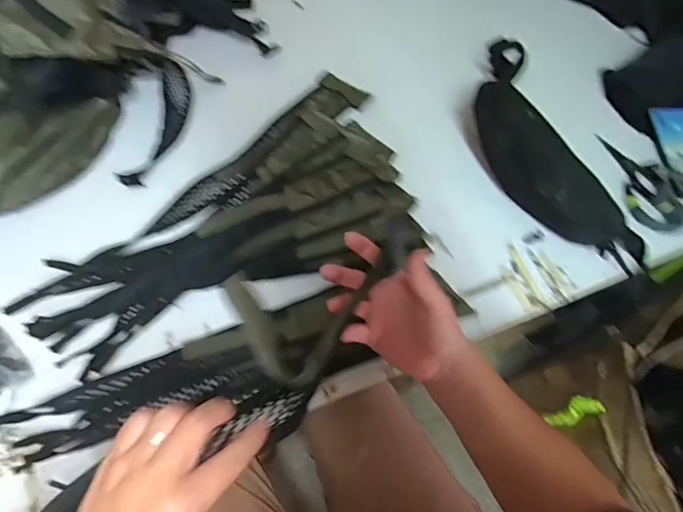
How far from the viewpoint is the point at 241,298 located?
373 mm

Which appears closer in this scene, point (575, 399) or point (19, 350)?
point (19, 350)

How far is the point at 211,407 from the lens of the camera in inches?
11.78

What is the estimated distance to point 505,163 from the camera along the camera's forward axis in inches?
23.70

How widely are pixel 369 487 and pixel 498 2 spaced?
897 millimetres

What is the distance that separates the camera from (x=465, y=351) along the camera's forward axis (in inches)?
16.21

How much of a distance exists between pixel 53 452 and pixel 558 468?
1.661 feet

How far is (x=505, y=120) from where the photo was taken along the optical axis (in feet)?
1.980

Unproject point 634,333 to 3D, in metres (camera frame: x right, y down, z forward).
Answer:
(0.551, 0.145, 0.826)

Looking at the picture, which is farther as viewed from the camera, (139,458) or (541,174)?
(541,174)

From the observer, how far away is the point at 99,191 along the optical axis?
0.628 m

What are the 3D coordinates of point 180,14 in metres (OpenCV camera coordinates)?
(-0.253, -0.379, 0.689)

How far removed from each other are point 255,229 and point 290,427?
11.28 inches

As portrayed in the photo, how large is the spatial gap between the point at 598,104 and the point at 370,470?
0.690m

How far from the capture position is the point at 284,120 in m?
0.647

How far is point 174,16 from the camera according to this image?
68.6cm

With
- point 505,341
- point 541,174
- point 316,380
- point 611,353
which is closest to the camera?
point 316,380

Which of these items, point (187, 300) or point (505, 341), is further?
point (505, 341)

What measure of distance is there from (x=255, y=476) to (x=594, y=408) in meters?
0.582

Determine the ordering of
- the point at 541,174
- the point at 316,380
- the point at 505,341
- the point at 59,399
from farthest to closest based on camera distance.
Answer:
the point at 505,341
the point at 541,174
the point at 59,399
the point at 316,380

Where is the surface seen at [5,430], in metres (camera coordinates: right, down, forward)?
(-0.366, 0.190, 0.479)

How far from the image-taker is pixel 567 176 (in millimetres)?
576

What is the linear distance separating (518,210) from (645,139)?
0.903ft
